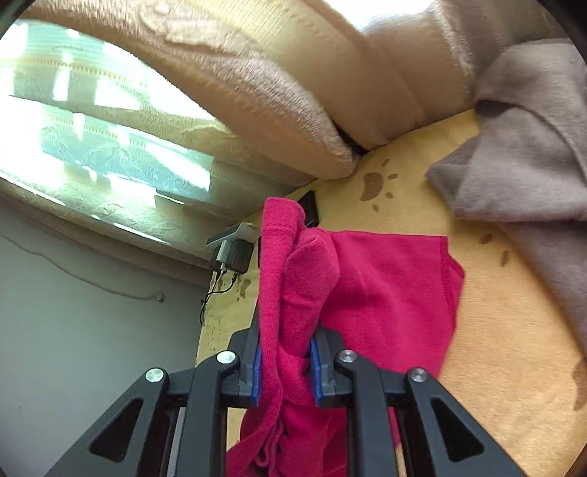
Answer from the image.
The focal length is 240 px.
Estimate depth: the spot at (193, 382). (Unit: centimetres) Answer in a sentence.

From where the picture was taken, the spot at (193, 382) is about 6.1 cm away.

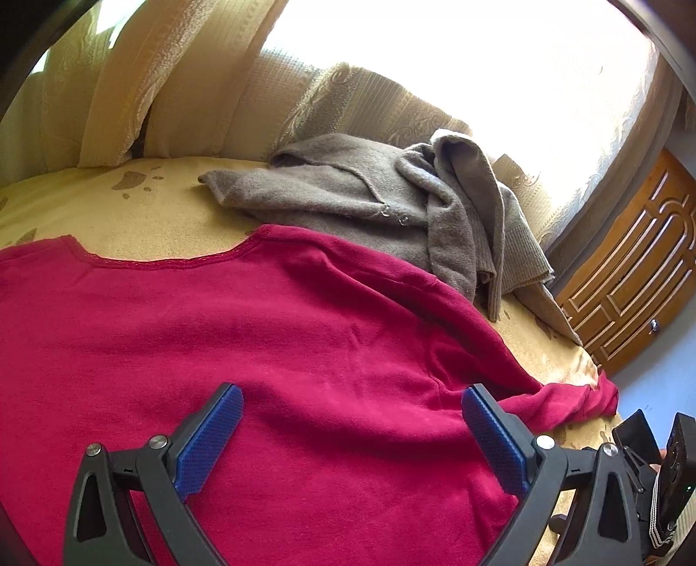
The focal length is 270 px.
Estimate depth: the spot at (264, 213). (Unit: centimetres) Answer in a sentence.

From where the picture was taken, the spot at (264, 213) is about 19.6 cm away.

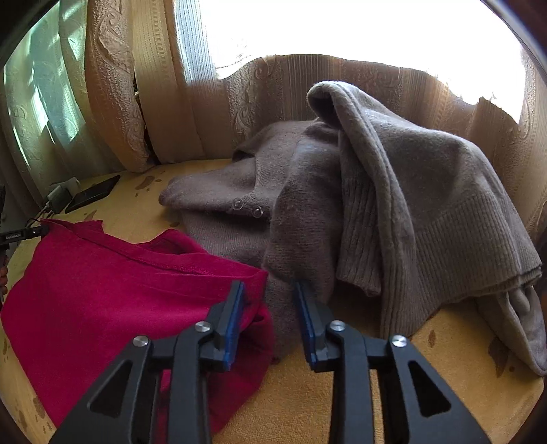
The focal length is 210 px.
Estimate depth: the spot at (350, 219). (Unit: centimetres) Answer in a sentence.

From where the picture was taken, the spot at (350, 219) is about 12.6 cm away.

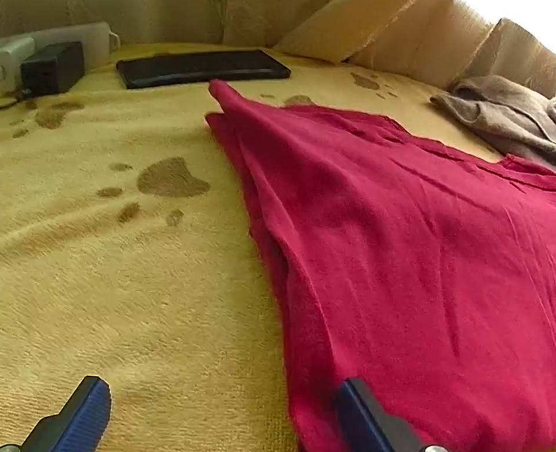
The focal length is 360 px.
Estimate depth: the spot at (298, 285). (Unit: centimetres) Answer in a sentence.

From where the picture was taken, the spot at (298, 285) is about 13.1 cm away.

